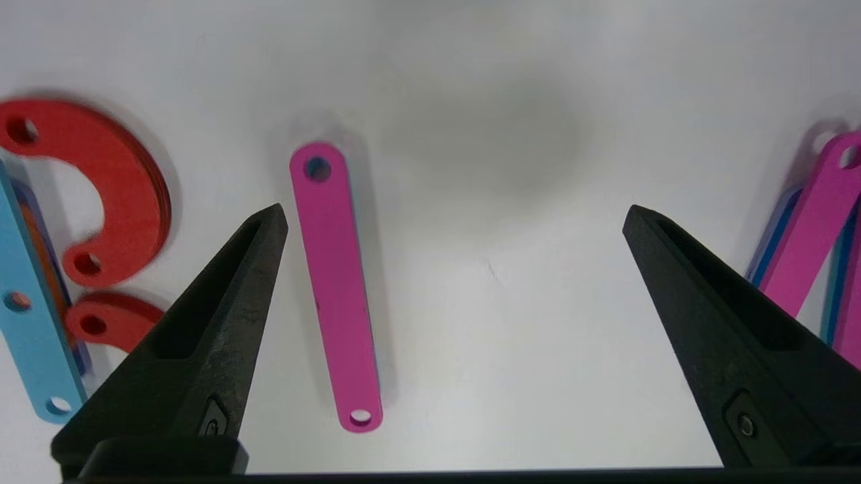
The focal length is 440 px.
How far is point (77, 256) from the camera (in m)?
0.162
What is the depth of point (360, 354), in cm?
18.1
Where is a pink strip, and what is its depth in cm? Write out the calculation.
Pixel: (318, 167)
Endpoints: (313, 292), (363, 283)
Size in pixels = sqrt((363 - 313)**2 + (292 - 283)**2) = 51 px
Physical size ~ 2.0 cm
Depth = focal length * physical size / size in pixels = 440 * 2.0 / 51 = 17.3 cm
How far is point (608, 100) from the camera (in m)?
0.160
